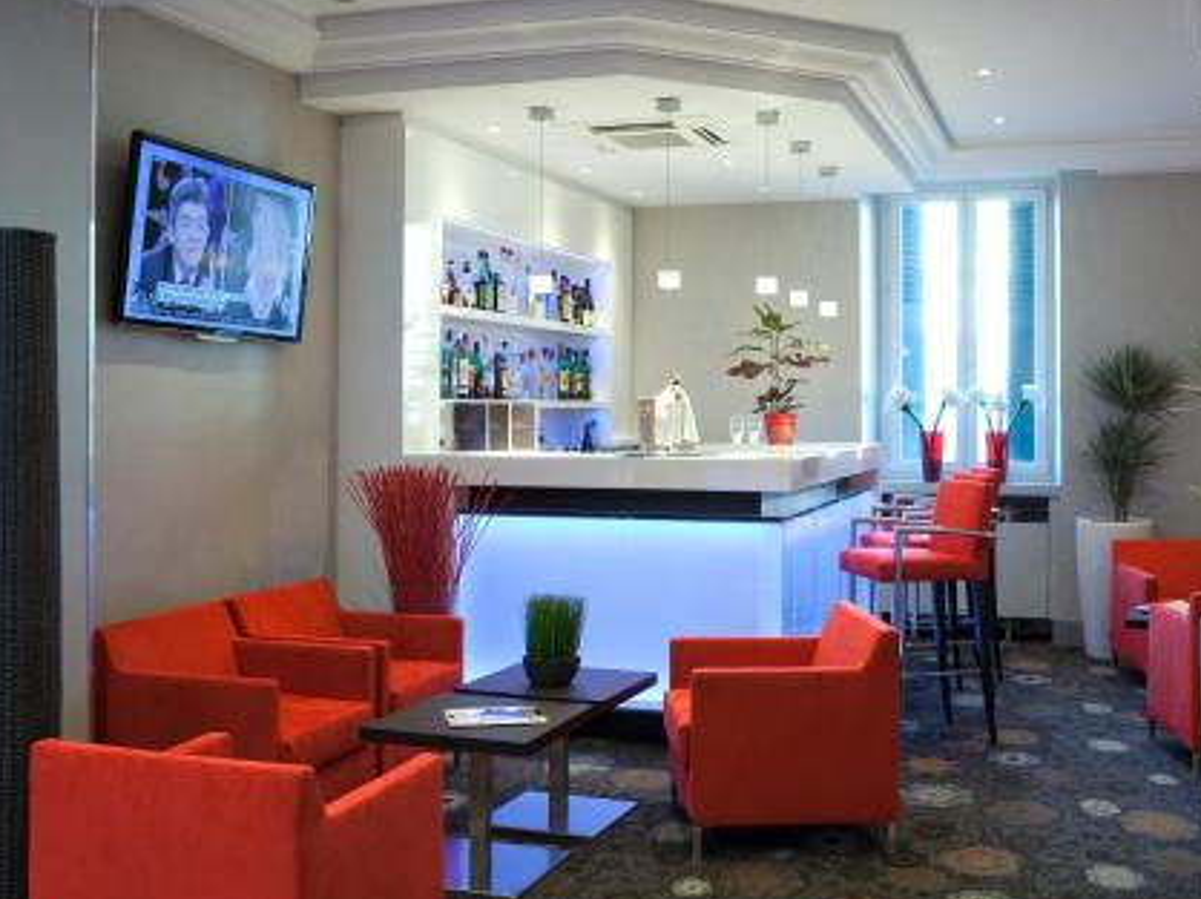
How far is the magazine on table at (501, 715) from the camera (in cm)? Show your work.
Edges: (443, 718), (546, 714)
Actual size ≈ 34.1 cm
Apparent size = √((546 - 443)² + (718 - 714)²) = 103 px
Focal length ≈ 1280 px
Distance = focal length · actual size / apparent size = 1280 · 34.1 / 103 = 423.8 cm
